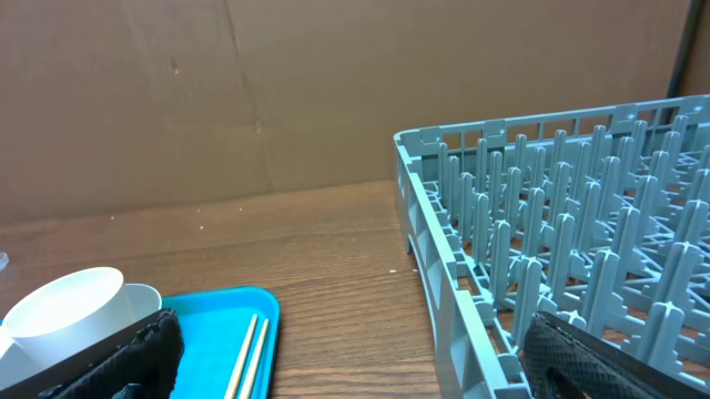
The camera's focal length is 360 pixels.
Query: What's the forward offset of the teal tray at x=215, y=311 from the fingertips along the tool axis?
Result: 0.22 m
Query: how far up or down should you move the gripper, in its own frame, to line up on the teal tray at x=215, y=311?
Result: down 0.19 m
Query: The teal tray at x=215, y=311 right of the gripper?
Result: no
